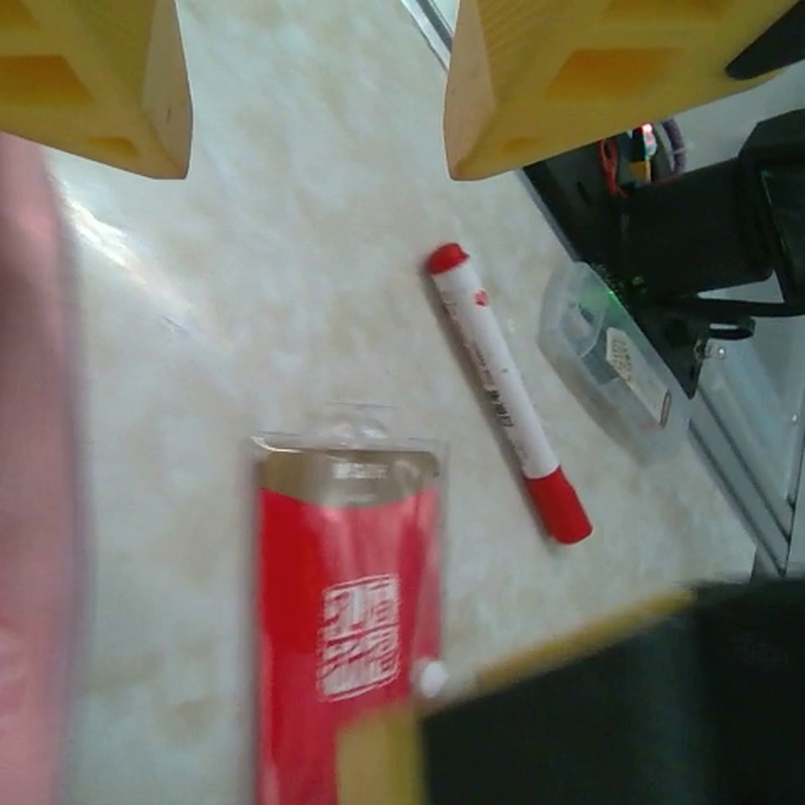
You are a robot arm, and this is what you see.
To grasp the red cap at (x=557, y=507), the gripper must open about 1.8 centimeters.
